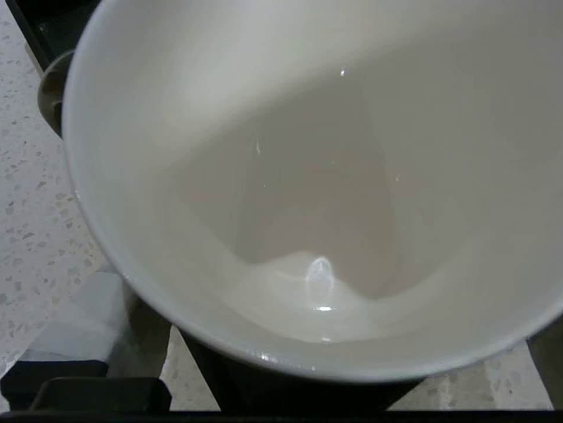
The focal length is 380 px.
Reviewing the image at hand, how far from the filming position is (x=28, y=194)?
18.7 centimetres

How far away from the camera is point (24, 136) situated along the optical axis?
0.200 meters

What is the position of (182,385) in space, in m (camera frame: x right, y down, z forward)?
(-0.039, 0.068, 0.149)

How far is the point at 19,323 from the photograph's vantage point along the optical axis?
0.165 metres

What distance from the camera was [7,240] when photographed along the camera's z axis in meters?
0.179

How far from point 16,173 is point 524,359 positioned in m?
0.240

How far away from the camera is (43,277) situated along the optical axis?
17.2 centimetres

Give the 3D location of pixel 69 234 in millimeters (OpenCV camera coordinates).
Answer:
(-96, 11, 178)

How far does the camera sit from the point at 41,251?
6.93 inches

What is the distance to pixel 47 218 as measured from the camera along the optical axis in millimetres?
181

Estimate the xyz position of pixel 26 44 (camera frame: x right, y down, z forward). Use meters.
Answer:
(-0.143, -0.093, 0.221)

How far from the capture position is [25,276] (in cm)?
17.3

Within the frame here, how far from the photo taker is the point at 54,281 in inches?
6.71

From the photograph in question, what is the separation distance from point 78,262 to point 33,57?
126 mm

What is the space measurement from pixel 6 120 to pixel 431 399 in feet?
0.786
